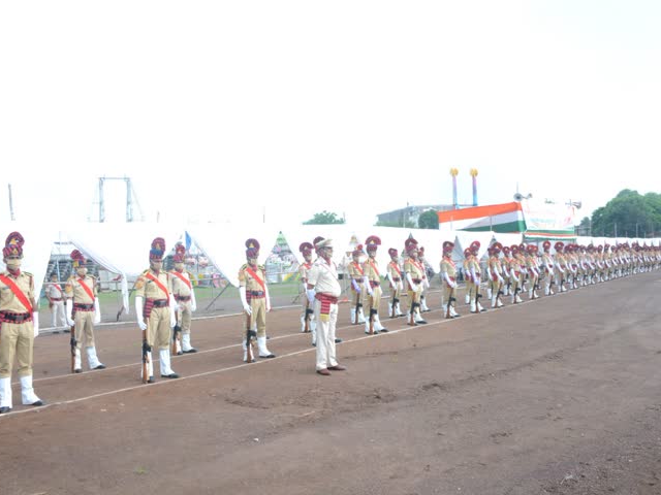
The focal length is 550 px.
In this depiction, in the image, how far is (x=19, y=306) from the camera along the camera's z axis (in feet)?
23.3

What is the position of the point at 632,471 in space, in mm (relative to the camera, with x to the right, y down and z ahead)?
(2411, 1794, 4453)

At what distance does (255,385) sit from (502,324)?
8320 millimetres

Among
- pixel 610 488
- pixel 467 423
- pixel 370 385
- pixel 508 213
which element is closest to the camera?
pixel 610 488

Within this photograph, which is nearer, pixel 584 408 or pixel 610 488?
pixel 610 488

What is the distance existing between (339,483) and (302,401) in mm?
2632

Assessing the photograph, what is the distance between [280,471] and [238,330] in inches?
403

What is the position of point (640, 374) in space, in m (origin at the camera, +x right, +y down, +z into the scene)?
(4.43, 1.82, 7.96)

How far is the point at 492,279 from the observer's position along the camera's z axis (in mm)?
18603

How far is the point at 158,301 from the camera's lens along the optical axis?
28.1ft

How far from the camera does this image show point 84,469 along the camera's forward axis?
15.7 ft

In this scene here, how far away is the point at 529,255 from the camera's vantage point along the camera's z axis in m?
22.1

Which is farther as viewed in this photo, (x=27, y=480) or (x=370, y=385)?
(x=370, y=385)

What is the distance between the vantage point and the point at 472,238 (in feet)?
92.5

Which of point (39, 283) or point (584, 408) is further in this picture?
point (39, 283)

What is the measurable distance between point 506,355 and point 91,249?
10.8m

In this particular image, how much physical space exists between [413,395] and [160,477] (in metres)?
3.60

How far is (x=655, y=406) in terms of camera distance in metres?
6.31

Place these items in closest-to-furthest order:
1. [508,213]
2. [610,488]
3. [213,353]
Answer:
[610,488] → [213,353] → [508,213]

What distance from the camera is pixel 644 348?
397 inches

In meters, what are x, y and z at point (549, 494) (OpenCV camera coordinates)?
(1.61, 1.81, 4.08)

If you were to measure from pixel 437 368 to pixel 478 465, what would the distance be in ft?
13.8

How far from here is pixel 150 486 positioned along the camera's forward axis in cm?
440
